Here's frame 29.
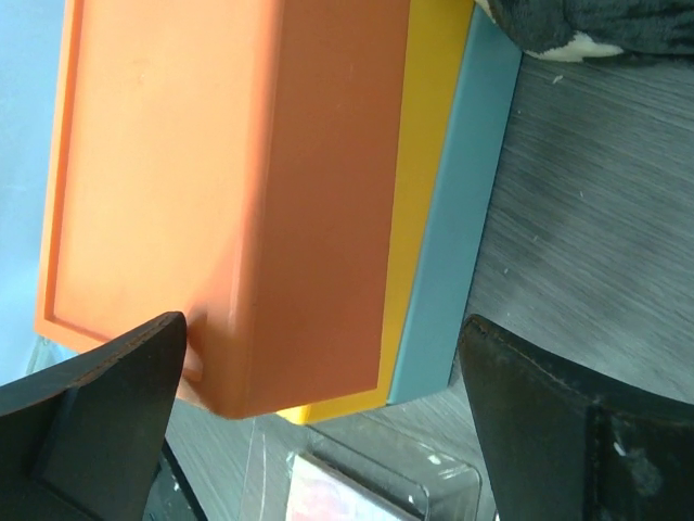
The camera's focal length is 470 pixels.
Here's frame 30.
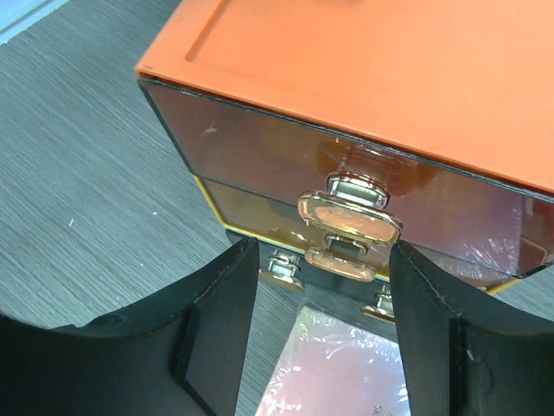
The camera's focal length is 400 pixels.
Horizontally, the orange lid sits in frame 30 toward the right.
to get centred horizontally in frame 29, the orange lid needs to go right.
